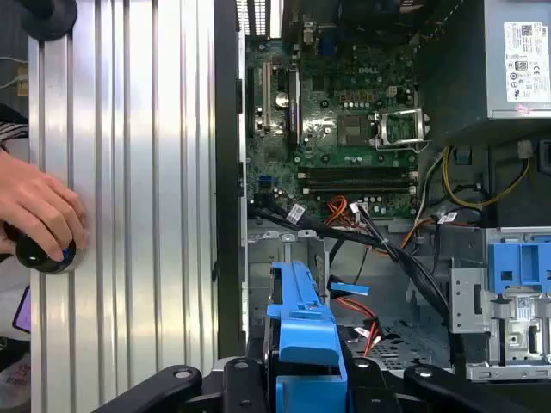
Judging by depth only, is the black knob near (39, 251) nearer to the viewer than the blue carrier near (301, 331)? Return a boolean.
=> false
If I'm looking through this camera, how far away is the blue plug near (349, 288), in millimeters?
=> 307
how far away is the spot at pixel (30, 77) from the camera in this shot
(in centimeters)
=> 47.8
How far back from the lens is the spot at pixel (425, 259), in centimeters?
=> 41.4
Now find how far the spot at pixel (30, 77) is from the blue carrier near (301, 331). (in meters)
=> 0.558
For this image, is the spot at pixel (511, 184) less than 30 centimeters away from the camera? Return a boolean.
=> false
